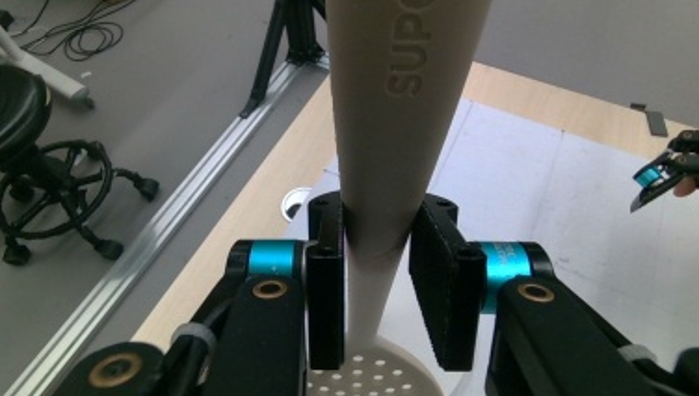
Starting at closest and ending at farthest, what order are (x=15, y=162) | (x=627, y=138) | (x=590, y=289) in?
(x=590, y=289)
(x=627, y=138)
(x=15, y=162)

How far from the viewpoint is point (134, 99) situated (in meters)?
1.455

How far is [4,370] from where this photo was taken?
98.1 centimetres

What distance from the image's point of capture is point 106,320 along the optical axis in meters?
1.046

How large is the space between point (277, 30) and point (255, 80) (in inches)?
7.11

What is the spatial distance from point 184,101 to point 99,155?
374 millimetres

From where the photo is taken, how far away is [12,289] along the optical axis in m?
1.089

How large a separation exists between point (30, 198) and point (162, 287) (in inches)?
20.63

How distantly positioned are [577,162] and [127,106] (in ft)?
4.762

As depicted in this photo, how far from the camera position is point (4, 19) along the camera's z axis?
1.678 metres

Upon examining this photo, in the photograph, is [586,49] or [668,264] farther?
[586,49]

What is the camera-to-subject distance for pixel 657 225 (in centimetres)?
46.7

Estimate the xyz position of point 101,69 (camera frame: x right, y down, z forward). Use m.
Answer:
(-0.959, -0.495, 1.536)

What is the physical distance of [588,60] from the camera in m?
1.556

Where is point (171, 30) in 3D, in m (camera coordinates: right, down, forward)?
(-0.734, -0.690, 1.655)

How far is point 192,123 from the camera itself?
1392mm

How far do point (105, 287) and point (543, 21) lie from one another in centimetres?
186.1

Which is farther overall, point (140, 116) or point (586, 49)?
point (586, 49)

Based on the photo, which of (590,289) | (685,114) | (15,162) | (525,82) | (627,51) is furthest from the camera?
(627,51)

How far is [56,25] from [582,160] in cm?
204.5

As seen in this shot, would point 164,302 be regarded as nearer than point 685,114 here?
Yes

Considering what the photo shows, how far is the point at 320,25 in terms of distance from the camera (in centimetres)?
164.3

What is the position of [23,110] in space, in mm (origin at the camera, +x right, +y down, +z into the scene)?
(-704, -188, 851)
